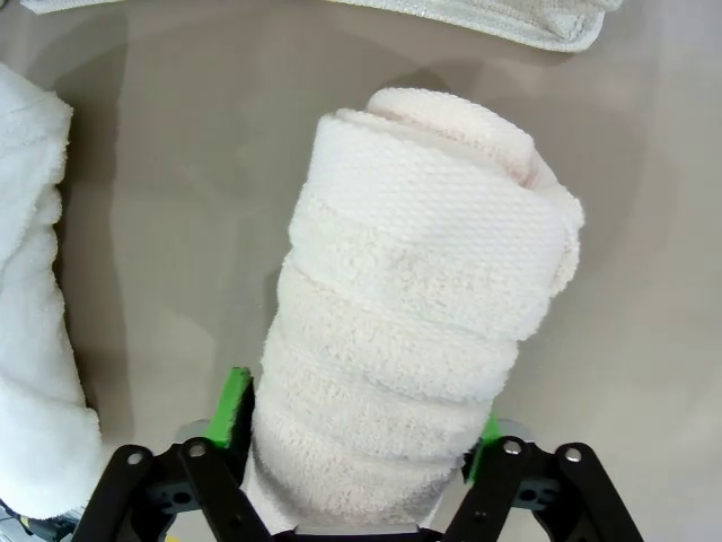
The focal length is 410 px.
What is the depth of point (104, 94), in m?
0.144
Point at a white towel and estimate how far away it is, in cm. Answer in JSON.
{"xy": [34, 339], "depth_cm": 13.2}
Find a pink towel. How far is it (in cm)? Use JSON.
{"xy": [419, 305], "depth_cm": 8.4}
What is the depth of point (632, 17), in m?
0.113
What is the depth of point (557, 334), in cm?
15.6
